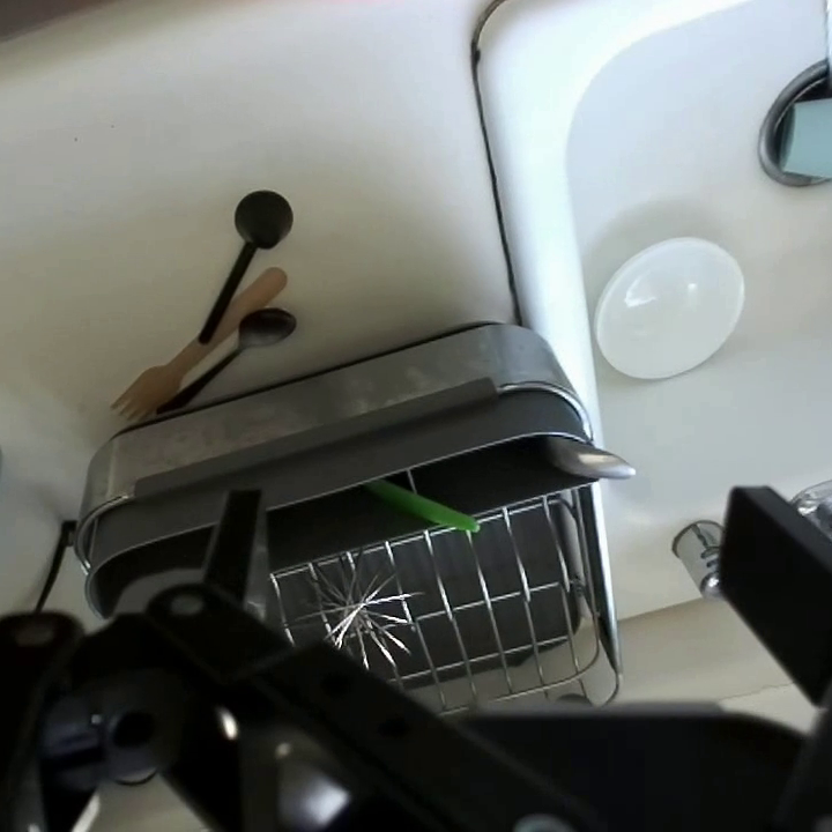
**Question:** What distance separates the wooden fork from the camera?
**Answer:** Approximately 22.5 inches

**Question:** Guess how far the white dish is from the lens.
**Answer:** Approximately 30.5 inches

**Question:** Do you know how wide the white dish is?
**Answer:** Approximately 5.5 inches

